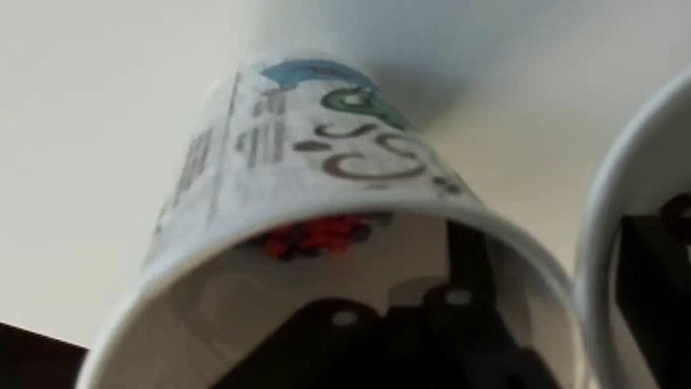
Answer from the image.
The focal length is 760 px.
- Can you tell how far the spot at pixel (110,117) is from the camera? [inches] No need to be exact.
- It's about 10 inches away.
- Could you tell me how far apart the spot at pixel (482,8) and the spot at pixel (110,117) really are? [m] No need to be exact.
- About 0.12 metres, straight-line.
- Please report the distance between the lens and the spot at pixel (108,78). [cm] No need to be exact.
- That's 24 centimetres.
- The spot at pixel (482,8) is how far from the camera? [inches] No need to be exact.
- 8 inches from the camera.
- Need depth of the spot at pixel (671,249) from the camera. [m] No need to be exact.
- Approximately 0.14 metres.
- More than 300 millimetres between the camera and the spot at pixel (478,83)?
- nope
